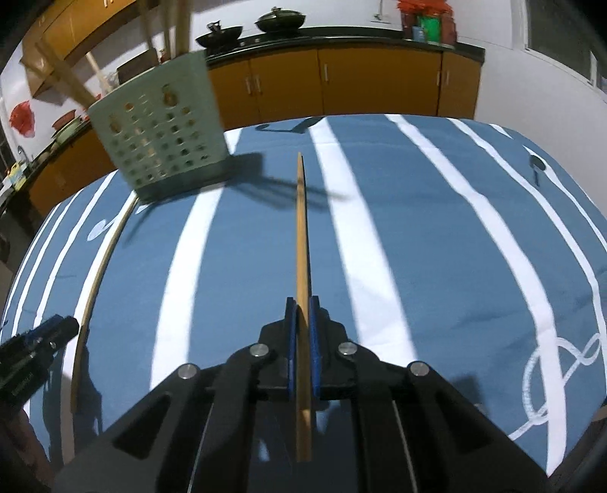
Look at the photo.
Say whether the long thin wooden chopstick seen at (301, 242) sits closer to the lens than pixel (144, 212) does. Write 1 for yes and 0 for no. 1
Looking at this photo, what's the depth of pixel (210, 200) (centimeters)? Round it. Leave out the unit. 22
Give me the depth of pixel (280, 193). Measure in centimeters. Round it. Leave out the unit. 21
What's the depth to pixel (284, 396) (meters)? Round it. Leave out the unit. 0.06
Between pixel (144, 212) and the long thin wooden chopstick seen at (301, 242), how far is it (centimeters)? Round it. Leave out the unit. 20
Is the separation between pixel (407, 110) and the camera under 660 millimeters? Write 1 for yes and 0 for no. 0
